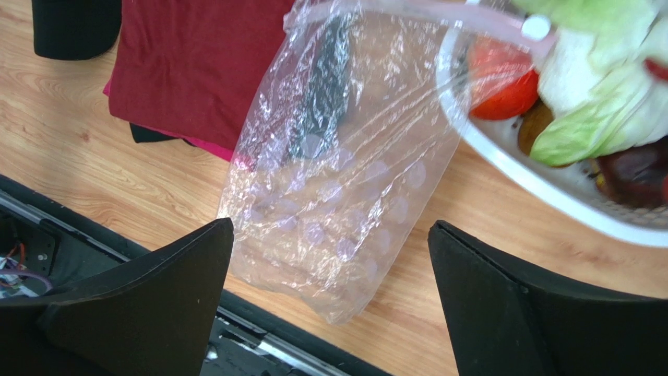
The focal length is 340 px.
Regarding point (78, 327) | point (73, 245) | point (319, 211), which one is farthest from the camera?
point (73, 245)

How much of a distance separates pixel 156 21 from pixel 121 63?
0.07 meters

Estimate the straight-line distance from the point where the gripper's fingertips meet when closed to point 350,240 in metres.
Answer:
0.19

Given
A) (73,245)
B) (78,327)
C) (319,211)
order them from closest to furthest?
1. (78,327)
2. (319,211)
3. (73,245)

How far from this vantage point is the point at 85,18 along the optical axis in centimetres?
45.4

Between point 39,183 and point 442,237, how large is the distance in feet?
2.13

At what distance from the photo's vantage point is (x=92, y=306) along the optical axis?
6.4cm

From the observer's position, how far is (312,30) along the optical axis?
30.5cm

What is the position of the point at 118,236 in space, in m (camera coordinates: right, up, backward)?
(-0.312, -0.074, -0.493)

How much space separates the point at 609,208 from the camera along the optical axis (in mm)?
259

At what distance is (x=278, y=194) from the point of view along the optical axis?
0.35 m

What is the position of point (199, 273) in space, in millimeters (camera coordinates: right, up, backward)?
(-44, -29, -114)

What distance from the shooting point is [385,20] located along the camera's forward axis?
0.28m

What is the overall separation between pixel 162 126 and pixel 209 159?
6.7 cm

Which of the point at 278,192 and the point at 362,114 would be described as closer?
the point at 362,114

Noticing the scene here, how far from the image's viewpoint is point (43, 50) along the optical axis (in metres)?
0.47

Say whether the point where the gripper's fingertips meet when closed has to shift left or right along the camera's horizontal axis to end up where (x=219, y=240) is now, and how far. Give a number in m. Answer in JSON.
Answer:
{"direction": "left", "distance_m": 0.043}

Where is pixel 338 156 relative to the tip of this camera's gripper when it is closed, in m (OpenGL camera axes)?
(0.009, 0.045, -0.169)

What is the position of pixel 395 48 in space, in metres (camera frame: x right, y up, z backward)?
(0.056, 0.116, -0.282)

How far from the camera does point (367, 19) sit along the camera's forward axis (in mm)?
285

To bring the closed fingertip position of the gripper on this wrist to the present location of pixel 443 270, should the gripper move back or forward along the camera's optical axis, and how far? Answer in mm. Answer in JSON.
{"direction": "back", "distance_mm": 22}

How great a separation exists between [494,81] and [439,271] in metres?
0.19

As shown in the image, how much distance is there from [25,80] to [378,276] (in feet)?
2.02

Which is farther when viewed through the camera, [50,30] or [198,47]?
[50,30]

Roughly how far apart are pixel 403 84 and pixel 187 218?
32.9 centimetres

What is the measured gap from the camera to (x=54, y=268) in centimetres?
52.3

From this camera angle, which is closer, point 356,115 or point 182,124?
point 356,115
